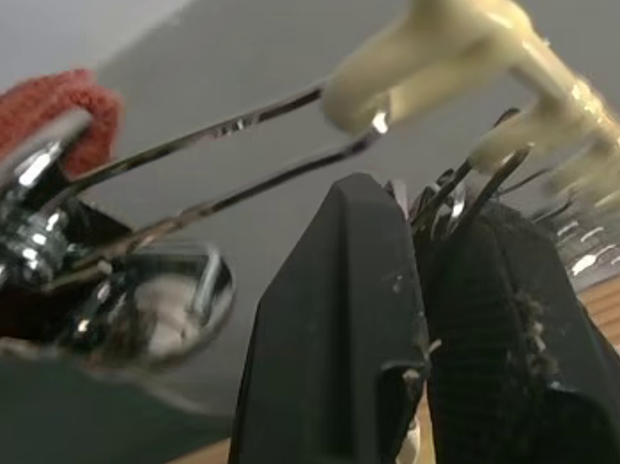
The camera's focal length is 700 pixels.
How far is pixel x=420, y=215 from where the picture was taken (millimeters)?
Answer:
Its depth is about 102 mm.
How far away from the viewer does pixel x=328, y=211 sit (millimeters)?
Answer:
Somewhere near 84 mm.
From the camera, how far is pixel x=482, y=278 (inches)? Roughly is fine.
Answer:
Pixel x=482, y=278 sits about 3 in away.
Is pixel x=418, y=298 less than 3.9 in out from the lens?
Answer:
Yes
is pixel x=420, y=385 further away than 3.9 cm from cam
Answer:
Yes
